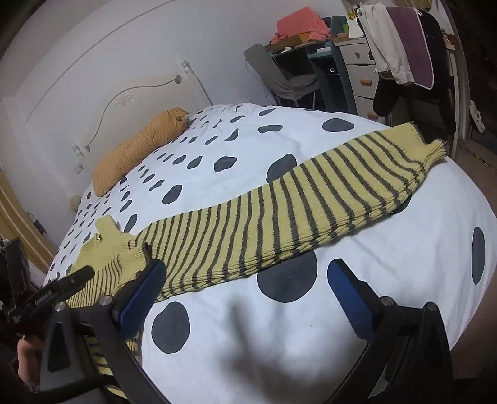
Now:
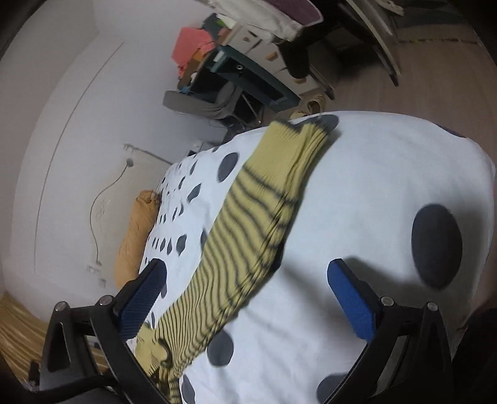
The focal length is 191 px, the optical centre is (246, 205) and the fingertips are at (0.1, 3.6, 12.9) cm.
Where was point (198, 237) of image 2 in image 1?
[266, 164]
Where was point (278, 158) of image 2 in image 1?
[415, 143]
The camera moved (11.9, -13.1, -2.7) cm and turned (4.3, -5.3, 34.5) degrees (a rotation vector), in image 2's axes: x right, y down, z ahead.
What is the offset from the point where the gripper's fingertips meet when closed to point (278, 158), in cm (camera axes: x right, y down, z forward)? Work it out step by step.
Match in image 1: (415, 143)
Lens distortion: too large to triangulate
Estimated depth: about 18.7 cm
Right of the camera = (x - centre x) * depth / focal length = (278 - 246) * 18.7 / 191 = 3.1 cm
Down from the camera = (y - centre y) * depth / focal length = (158 - 205) * 18.7 / 191 = -4.6 cm
From the fingertips = (right, down, depth) - fingertips = (3.1, -4.6, 18.7) - (0.1, 3.6, 12.9) = (3.0, -8.2, 5.8) cm
Is that point where the fingertips would close? no
